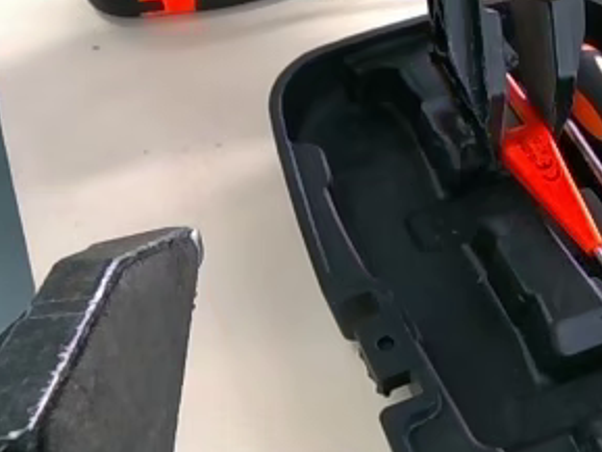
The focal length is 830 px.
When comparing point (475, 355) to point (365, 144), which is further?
point (365, 144)

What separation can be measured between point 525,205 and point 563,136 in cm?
2.9

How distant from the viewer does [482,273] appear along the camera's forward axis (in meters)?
0.252

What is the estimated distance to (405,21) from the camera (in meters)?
0.287

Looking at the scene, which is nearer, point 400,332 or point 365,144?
point 400,332

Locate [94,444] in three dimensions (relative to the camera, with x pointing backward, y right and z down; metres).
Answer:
(-0.068, -0.016, 0.018)

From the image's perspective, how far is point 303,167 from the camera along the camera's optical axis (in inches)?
10.28

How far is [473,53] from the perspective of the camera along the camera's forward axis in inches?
9.67

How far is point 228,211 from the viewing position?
276 millimetres

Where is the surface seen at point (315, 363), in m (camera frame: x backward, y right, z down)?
(-0.240, 0.005, 0.040)

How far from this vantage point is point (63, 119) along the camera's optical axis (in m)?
0.315

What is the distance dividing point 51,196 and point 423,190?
0.126 metres

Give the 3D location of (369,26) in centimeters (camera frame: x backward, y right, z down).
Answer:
(-32.9, 2.8, -8.0)

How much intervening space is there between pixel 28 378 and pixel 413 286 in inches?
7.64

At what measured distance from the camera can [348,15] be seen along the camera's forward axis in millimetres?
335

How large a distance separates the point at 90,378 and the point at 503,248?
0.620 feet

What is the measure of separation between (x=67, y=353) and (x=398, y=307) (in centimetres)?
16.3

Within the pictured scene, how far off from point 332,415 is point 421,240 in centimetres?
6.5

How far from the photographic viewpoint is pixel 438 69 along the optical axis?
273mm

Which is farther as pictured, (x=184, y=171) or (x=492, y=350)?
(x=184, y=171)

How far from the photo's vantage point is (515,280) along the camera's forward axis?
23.5 centimetres
